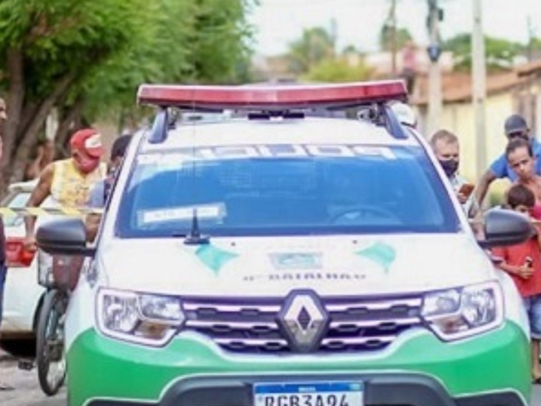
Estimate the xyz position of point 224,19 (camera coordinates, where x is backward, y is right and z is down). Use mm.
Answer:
(-44819, -870, -3531)

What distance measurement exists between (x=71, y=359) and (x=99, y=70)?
25.2 m

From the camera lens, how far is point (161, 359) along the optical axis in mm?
9678

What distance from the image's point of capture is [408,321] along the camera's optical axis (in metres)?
9.77

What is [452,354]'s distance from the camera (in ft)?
31.9

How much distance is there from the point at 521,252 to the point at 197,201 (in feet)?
20.5

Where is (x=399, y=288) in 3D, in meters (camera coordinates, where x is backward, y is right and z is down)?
(-9.82, 0.55, 0.36)

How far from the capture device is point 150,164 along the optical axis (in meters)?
11.1

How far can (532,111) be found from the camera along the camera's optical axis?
63.5m

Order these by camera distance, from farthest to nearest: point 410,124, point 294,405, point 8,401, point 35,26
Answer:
point 35,26 → point 8,401 → point 410,124 → point 294,405

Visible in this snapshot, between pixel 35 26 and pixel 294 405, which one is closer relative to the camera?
pixel 294 405

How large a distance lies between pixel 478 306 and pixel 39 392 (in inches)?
310

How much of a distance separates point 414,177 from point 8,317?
9.13m

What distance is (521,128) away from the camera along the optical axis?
1812cm

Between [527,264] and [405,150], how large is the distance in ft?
18.2

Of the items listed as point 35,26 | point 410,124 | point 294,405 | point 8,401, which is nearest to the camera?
point 294,405

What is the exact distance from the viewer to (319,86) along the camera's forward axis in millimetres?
12681

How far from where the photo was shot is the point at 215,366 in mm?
9631

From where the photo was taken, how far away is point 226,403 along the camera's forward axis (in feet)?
31.4

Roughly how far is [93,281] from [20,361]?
934cm

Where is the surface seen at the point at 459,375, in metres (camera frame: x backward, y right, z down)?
(-9.71, 0.79, 0.73)

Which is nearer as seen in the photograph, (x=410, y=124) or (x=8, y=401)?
(x=410, y=124)
